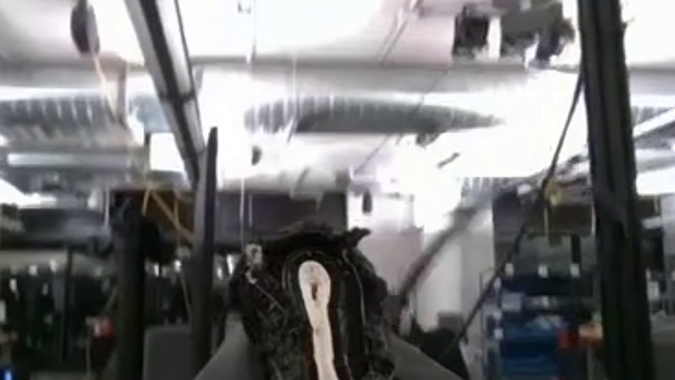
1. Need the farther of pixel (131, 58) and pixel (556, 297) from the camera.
pixel (556, 297)
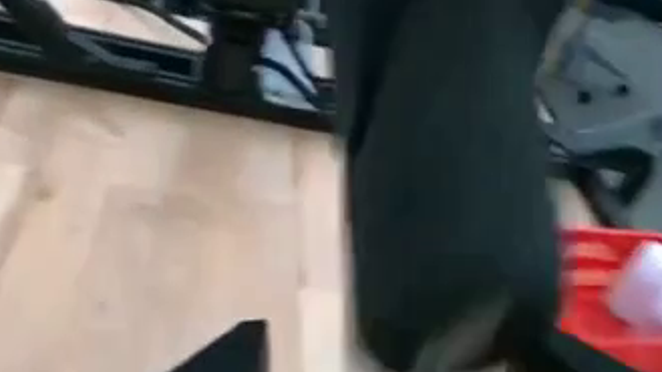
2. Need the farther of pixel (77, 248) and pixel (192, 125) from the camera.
pixel (192, 125)
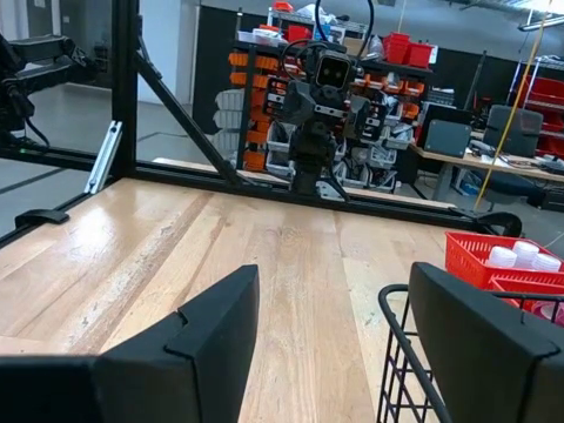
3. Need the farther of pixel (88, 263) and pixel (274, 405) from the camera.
pixel (88, 263)
